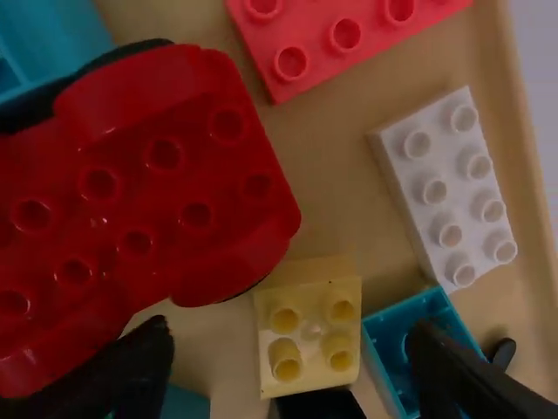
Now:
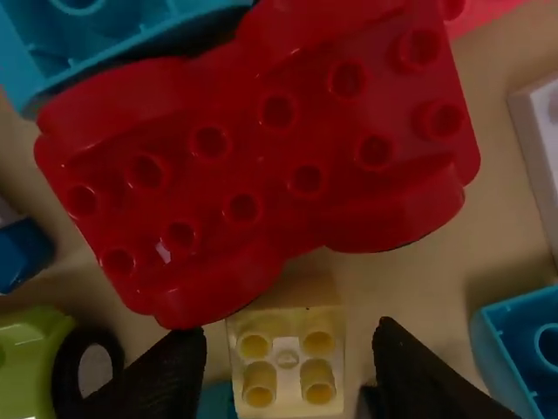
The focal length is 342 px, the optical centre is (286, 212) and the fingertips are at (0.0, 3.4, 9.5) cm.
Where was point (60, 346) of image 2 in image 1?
out of view
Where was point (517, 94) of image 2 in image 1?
[370, 133]
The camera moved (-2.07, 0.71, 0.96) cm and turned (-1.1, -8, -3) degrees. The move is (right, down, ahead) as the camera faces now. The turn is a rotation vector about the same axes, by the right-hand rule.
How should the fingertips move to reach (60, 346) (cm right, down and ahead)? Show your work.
In image 1: out of view, so can't triangulate
Estimated depth: about 9.4 cm
Right of the camera = (x - centre x) * depth / focal length = (60 - 286) * 9.4 / 342 = -6.2 cm
Down from the camera = (y - centre y) * depth / focal length = (346 - 212) * 9.4 / 342 = 3.7 cm
Offset = (right, down, depth) - fingertips = (-6.2, 3.7, 9.4) - (0.0, 3.4, 9.5) = (-6.2, 0.3, -0.1) cm
Between the fingers? no
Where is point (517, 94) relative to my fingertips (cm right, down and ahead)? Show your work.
In image 1: (370, 133)
Lens distortion: small
Without the rotation = (370, 133) rotated by (1.1, 8, 3) degrees = (428, 128)
Shift in x = 428 - 517 = -89 px
Pixels from centre = 428 - 286 = 142 px
Depth = (focal length * move right - pixels from centre * move ahead) / shift = (342 * (-2.07) - 142 * 0.96) / (-89) = (-707.94 - 136.32) / (-89) = -844.26 / (-89) = 9.5 cm
Right of the camera = (x - centre x) * depth / focal length = (517 - 286) * 9.5 / 342 = 6.4 cm
Down from the camera = (y - centre y) * depth / focal length = (94 - 212) * 9.5 / 342 = -3.3 cm
Offset = (right, down, depth) - fingertips = (6.4, -3.3, 9.5) - (0.0, 3.4, 9.5) = (6.4, -6.7, 0.0) cm
Between the fingers? no
